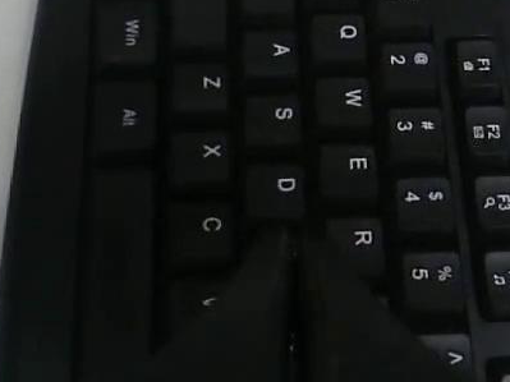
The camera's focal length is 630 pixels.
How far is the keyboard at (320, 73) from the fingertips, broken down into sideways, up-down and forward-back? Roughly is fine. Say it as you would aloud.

One centimetre right, three centimetres up, six centimetres forward.

